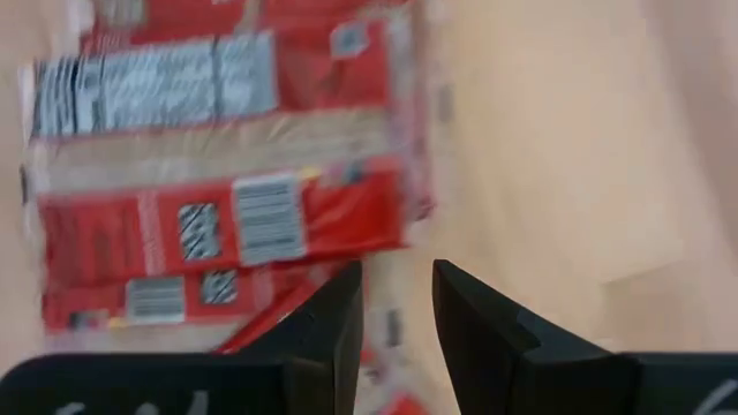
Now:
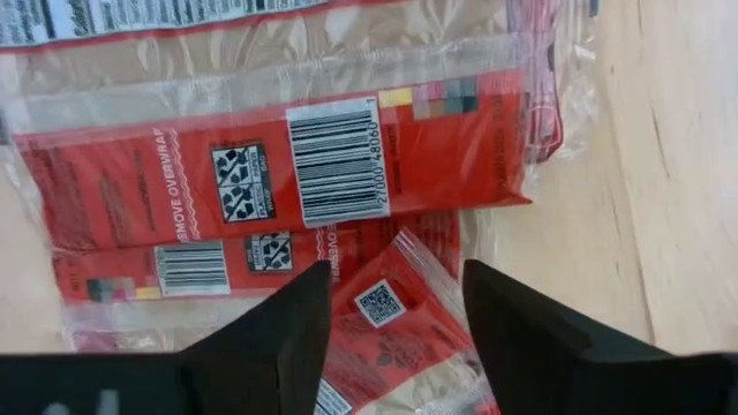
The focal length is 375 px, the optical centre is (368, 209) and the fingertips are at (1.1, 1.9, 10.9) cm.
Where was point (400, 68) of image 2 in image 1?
[312, 153]
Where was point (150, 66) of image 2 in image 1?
[140, 150]
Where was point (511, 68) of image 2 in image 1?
[389, 153]
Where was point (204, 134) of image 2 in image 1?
[174, 195]
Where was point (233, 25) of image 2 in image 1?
[201, 125]
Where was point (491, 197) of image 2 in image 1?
[380, 242]
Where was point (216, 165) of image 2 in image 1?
[181, 217]
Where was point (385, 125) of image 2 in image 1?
[302, 190]
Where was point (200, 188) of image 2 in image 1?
[167, 234]
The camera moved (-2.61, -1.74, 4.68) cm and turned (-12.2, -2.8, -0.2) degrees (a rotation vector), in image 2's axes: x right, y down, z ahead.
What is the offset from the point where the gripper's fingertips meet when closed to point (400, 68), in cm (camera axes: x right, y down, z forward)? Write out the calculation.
Match in image 1: (312, 153)
Lens distortion: small
With the camera's turn undone = (312, 153) rotated by (12.2, 2.8, 0.2) degrees = (328, 68)
Parallax in x = 328 - 400 = -72 px
Pixels from centre = 328 - 368 = -40 px
Depth = (focal length * move right - pixels from centre * move ahead) / parallax = (375 * (-2.61) - (-40) * 4.68) / (-72) = (-978.75 - (-187.2)) / (-72) = -791.55 / (-72) = 11.0 cm
Right of the camera = (x - centre x) * depth / focal length = (400 - 368) * 11.0 / 375 = 0.9 cm
Down from the camera = (y - centre y) * depth / focal length = (68 - 209) * 11.0 / 375 = -4.1 cm
From the fingertips = (right, down, depth) - fingertips = (0.9, -4.1, 11.0) - (1.1, 1.9, 10.9) = (-0.2, -6.0, 0.1) cm
Would the fingertips close on that exact spot? no
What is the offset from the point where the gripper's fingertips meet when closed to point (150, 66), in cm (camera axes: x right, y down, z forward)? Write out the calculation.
Match in image 1: (140, 150)
Lens distortion: small
With the camera's turn undone = (140, 150) rotated by (12.2, 2.8, 0.2) degrees = (153, 66)
Parallax in x = 153 - 150 = 3 px, too small to triangulate
Depth: about 11.3 cm
Right of the camera = (x - centre x) * depth / focal length = (150 - 368) * 11.3 / 375 = -6.6 cm
Down from the camera = (y - centre y) * depth / focal length = (66 - 209) * 11.3 / 375 = -4.3 cm
From the fingertips = (right, down, depth) - fingertips = (-6.6, -4.3, 11.3) - (1.1, 1.9, 10.9) = (-7.7, -6.2, 0.4) cm
Would the fingertips close on that exact spot? no
